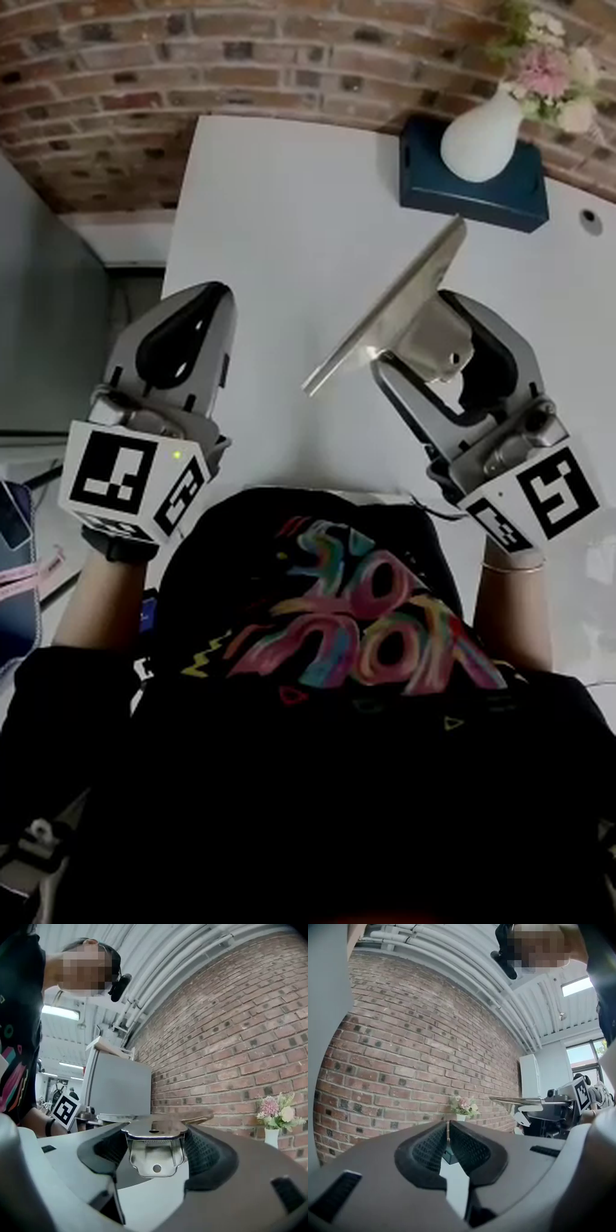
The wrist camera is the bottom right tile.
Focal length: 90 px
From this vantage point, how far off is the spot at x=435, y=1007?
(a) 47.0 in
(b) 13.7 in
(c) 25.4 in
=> c
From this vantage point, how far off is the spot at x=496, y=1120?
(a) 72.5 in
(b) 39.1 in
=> b
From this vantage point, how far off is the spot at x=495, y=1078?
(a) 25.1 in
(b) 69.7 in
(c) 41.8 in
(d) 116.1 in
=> c
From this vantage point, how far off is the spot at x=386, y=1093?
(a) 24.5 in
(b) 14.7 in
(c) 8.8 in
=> b
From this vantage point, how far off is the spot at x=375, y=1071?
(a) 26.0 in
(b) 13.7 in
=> b
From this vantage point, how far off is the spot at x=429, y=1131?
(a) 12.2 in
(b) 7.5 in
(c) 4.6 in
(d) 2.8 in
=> d
